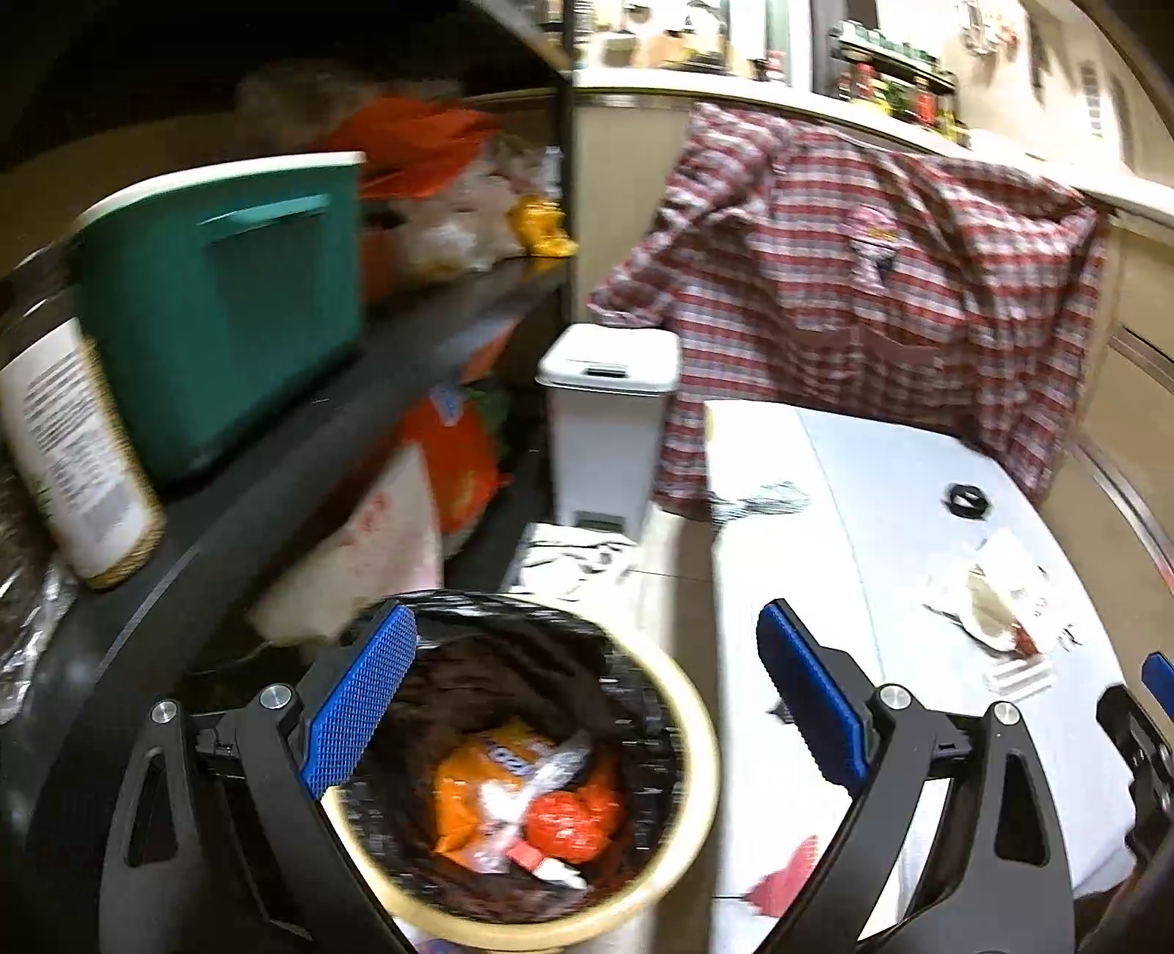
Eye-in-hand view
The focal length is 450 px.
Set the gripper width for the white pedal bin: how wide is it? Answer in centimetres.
Roughly 17.1 cm.
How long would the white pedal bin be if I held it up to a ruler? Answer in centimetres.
Roughly 34.7 cm.
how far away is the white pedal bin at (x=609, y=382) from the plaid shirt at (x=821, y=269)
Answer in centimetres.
Roughly 44.8 cm.
